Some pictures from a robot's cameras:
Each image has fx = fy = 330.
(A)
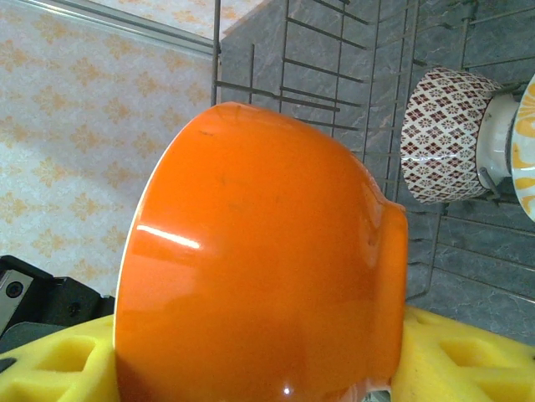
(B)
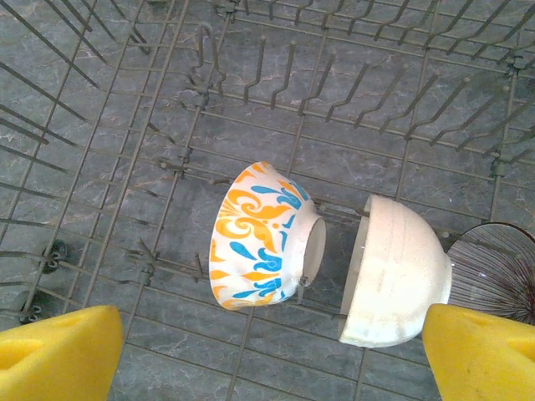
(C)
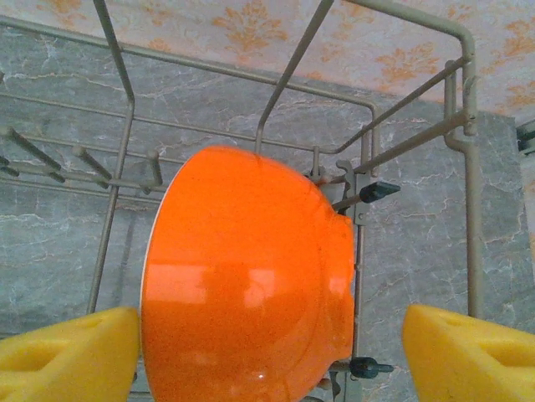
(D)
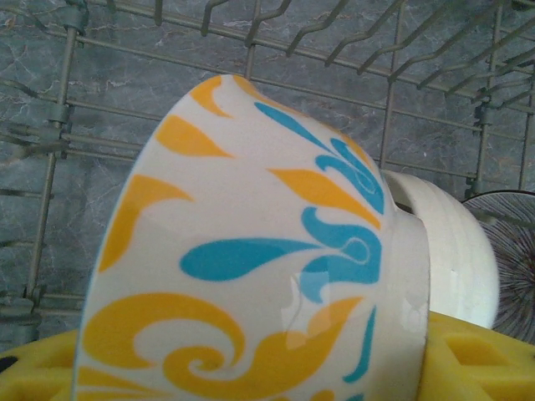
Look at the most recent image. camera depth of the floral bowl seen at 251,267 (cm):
5.5
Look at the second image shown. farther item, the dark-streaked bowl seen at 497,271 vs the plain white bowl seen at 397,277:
dark-streaked bowl
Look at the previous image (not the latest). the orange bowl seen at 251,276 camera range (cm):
10.3
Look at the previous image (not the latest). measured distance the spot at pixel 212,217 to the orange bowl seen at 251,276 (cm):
2.3
